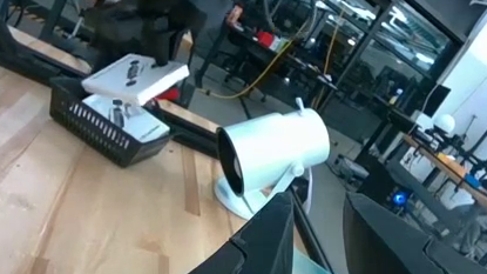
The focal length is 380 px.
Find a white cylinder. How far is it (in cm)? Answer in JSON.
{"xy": [276, 141], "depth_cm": 54.9}
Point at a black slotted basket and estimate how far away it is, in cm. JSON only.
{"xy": [70, 112], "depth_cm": 49.7}
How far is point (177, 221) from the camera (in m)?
0.48
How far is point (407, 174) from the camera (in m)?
3.48
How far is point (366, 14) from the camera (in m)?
4.24
